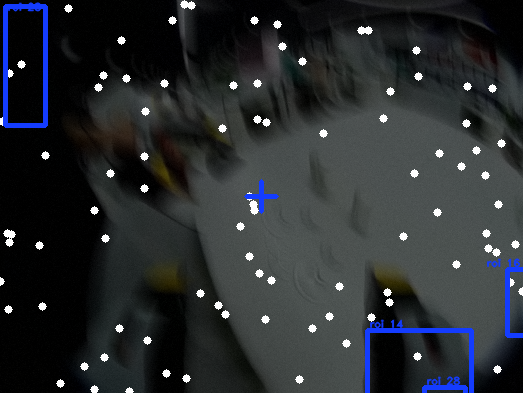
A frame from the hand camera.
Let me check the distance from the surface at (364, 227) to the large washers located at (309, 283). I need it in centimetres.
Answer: around 12.6 centimeters
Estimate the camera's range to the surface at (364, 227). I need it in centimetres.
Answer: around 24.4 centimeters
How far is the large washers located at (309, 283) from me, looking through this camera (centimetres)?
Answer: around 20.7 centimeters
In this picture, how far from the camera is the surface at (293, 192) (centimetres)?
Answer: around 34.5 centimeters
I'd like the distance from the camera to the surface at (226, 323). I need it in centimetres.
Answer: around 19.3 centimeters
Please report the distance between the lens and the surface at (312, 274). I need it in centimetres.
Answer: around 21.5 centimeters
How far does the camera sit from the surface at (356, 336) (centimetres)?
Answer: around 13.7 centimeters
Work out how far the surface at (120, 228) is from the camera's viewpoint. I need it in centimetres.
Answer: around 18.4 centimeters
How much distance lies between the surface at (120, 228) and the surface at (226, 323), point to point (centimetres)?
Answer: around 20.5 centimeters
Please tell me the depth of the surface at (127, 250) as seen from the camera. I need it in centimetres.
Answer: around 17.5 centimeters
